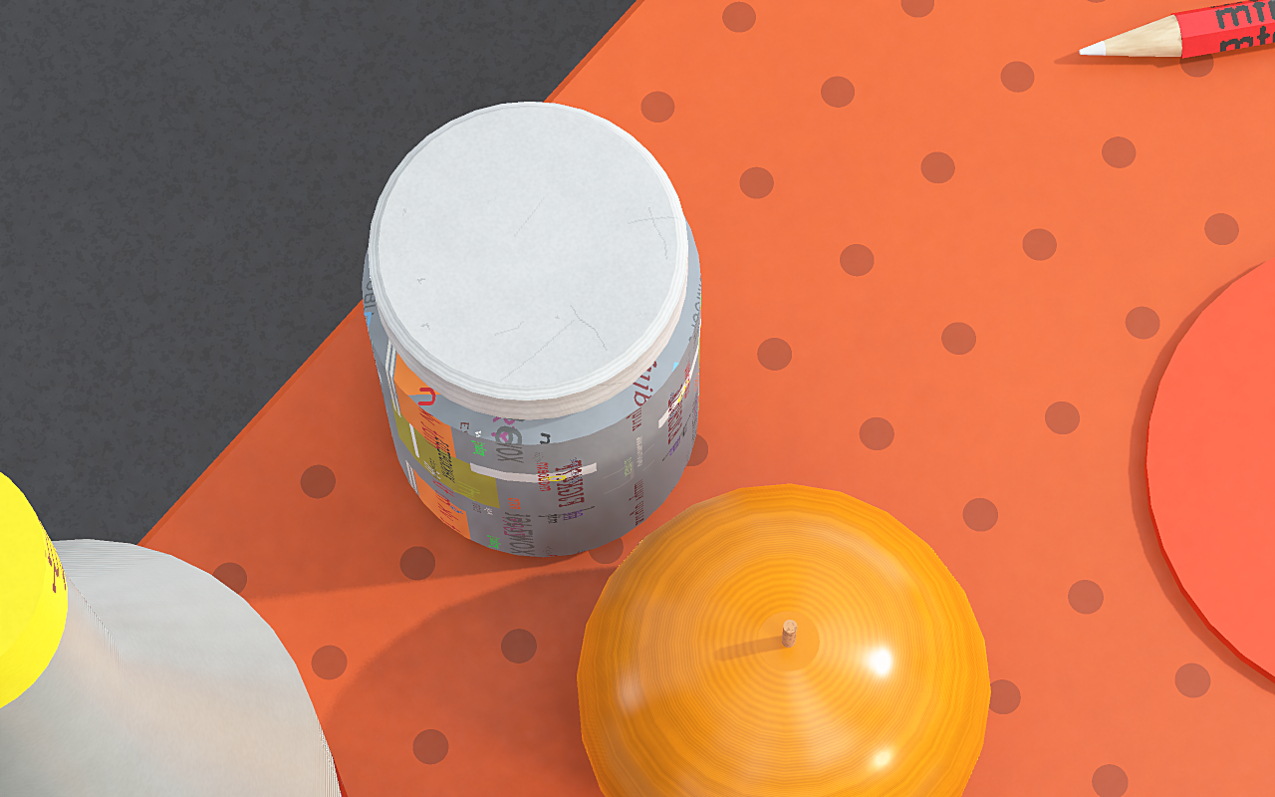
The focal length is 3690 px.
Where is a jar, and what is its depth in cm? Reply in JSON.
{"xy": [536, 327], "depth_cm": 66.7}
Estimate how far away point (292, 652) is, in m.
0.750
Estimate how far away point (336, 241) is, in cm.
169.0
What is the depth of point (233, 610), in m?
0.553
